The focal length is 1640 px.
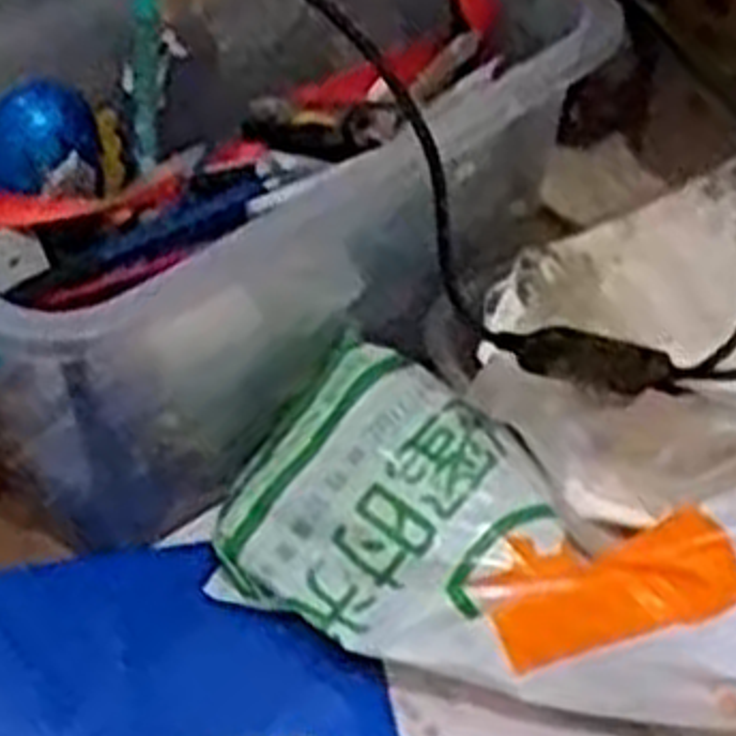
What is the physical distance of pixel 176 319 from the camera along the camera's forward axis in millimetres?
555

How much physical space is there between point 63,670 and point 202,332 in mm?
131

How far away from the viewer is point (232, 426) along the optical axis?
2.043 ft

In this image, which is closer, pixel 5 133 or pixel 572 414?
pixel 572 414

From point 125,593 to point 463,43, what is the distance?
250 millimetres

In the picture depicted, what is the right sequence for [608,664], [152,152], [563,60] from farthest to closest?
1. [152,152]
2. [563,60]
3. [608,664]

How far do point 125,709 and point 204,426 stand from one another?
4.26 inches

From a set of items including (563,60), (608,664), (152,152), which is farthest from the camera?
(152,152)

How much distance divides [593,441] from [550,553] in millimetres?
43

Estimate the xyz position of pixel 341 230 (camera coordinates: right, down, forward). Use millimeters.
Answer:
(-9, -48, 575)

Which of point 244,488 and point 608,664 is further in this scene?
point 244,488

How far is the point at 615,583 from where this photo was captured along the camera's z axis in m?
0.556

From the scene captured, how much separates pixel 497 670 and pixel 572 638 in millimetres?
27

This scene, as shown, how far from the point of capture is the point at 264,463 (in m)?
0.606

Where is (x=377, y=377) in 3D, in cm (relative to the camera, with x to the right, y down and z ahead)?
(0.3, 0.4, 60.6)

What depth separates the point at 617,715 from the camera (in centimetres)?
55.9

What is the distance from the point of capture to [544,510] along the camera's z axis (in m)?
0.585

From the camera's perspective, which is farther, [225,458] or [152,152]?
[152,152]

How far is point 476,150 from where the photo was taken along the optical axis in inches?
23.59

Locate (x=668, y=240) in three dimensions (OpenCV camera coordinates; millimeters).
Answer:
(116, -49, 641)

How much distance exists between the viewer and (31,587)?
2.004ft

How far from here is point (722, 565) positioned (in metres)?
0.551

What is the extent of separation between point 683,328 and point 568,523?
0.308ft
